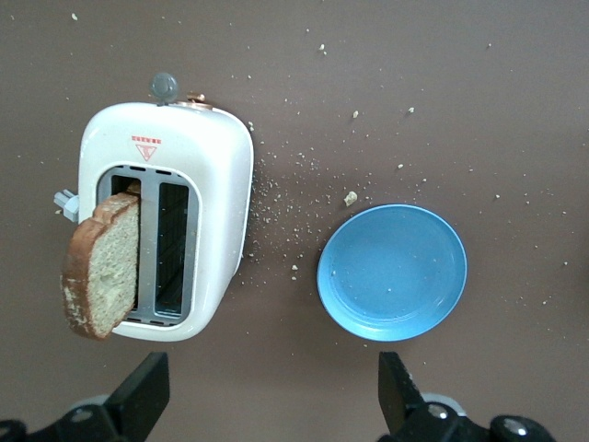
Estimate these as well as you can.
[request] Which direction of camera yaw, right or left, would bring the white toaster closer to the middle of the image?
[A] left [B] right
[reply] [A]
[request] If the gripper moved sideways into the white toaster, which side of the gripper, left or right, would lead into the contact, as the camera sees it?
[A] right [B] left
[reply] [B]
